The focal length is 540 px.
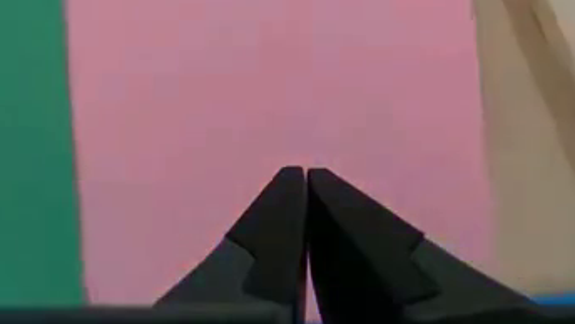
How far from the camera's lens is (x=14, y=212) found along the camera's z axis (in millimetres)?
138

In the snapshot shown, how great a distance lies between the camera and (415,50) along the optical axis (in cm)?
14.7

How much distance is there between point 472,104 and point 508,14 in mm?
29

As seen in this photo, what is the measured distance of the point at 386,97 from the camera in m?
0.145

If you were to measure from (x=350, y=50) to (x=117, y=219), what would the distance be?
2.97 inches

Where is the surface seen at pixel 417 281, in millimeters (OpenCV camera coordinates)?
(15, 14, 65)

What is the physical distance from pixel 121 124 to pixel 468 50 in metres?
0.096

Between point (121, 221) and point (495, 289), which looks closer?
point (495, 289)

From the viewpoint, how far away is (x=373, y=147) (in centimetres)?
14.2

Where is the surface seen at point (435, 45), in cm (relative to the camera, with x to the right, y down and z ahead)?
(4.0, -3.2, 14.7)

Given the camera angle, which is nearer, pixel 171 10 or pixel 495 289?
pixel 495 289

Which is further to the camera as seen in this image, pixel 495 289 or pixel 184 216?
pixel 184 216

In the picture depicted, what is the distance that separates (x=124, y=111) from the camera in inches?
5.63

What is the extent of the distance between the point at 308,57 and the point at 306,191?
62mm

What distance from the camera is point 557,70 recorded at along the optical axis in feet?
0.483

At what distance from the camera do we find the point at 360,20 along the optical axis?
14.8 centimetres

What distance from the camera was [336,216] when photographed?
83 millimetres

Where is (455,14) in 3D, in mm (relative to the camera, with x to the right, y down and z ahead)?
(46, -41, 149)

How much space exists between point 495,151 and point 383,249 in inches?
3.26

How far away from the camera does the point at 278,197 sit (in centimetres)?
8.9

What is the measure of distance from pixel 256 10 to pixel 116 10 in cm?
4.0
